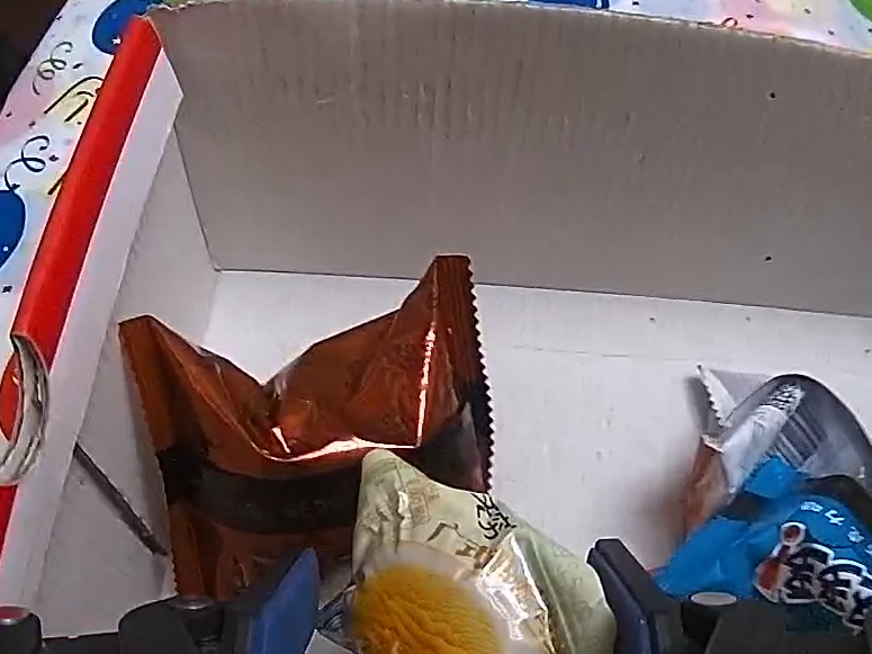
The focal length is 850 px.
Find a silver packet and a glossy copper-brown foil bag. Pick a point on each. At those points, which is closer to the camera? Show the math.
Silver packet: at (776, 415), depth ~ 21.3 cm
Glossy copper-brown foil bag: at (302, 430), depth ~ 18.4 cm
Compare the depths: 18.4 < 21.3
Closer: glossy copper-brown foil bag
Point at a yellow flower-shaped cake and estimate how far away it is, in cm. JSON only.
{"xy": [472, 623], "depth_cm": 12.5}
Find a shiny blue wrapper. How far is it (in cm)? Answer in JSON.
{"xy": [832, 567], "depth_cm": 16.5}
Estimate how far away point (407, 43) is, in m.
0.19
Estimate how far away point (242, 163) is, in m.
0.23
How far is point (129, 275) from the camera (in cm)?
18.6
